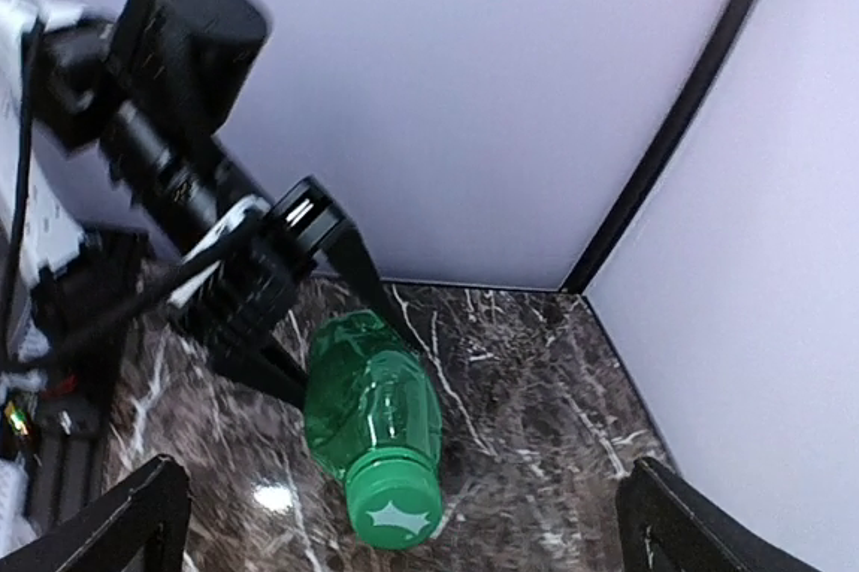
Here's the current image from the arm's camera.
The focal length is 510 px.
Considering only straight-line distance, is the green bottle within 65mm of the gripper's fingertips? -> No
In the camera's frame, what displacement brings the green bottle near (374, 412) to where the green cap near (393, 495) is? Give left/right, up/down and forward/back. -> 8mm to the right, 12mm down and 40mm back
